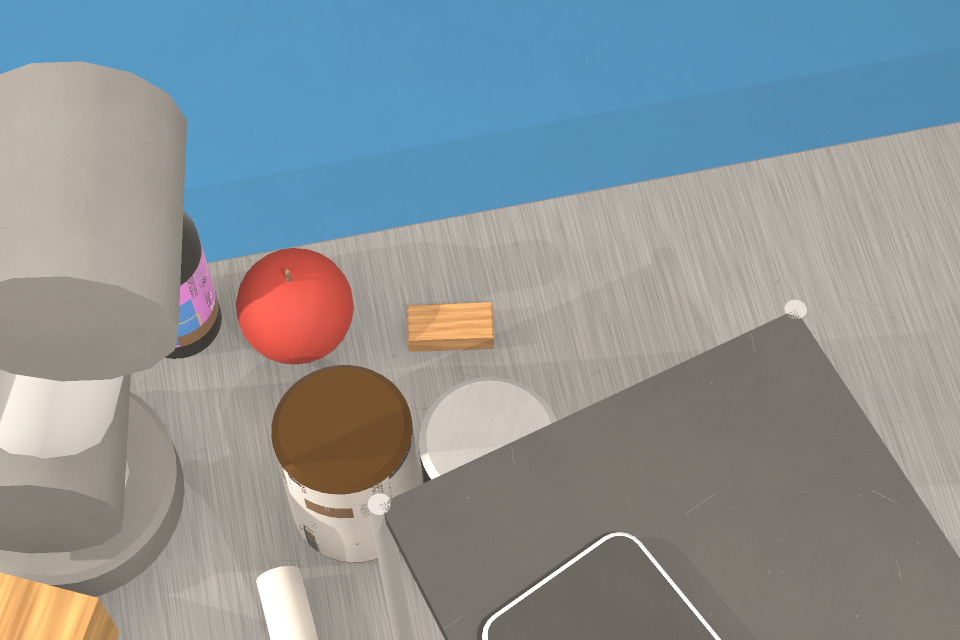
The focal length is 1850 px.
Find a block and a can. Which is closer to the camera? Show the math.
Block: pixel (450, 326), depth ≈ 109.7 cm
Can: pixel (343, 455), depth ≈ 95.9 cm
Compare the depths: 95.9 < 109.7
Closer: can
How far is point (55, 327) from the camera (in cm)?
77.0
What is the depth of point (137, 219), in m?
0.76
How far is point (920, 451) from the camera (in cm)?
107.3
